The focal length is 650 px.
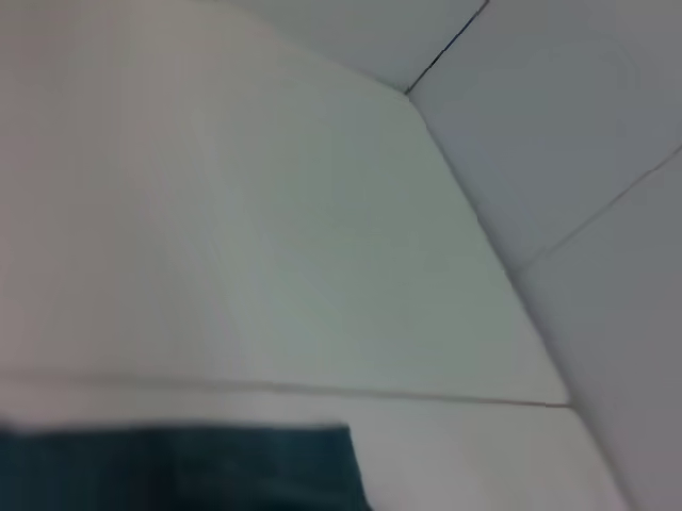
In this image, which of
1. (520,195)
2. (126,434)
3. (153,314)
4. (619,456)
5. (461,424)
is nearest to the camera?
(126,434)

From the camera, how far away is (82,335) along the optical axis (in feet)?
1.304

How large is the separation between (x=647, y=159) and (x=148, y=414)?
0.646m

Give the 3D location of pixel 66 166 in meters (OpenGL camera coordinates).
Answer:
(-0.194, 0.068, -0.476)

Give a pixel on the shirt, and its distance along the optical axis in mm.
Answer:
(181, 468), 386 mm

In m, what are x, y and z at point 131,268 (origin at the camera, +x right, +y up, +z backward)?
(-0.142, -0.006, -0.456)

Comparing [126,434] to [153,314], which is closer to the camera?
[126,434]

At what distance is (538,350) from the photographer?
840mm

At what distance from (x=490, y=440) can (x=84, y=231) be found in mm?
426

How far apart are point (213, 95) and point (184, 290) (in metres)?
0.275

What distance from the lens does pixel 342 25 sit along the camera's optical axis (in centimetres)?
93.4

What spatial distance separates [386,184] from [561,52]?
299 millimetres

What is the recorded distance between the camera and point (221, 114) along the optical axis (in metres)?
0.661

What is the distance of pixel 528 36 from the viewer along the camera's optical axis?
909 millimetres

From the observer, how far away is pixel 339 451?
1.585 feet

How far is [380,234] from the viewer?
2.412 feet

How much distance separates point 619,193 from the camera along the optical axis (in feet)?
2.599

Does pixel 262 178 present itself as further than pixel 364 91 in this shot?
No
